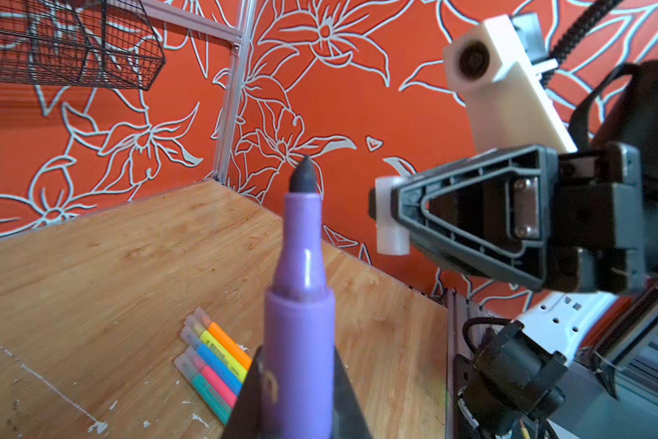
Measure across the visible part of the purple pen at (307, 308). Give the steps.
Physical size ≈ 1.4 cm
Opposite edges: (265, 308), (334, 309)
Size in the image = √((334 − 265)² + (309 − 308)²) = 69 px
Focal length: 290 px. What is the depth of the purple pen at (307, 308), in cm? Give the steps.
Distance = focal length × physical size / size in the image = 290 × 1.4 / 69 = 5.9 cm
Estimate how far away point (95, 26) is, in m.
0.491
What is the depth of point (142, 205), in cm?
66.9
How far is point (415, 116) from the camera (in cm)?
65.2
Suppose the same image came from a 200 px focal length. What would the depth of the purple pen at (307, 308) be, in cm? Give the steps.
Distance = focal length × physical size / size in the image = 200 × 1.4 / 69 = 4.1 cm
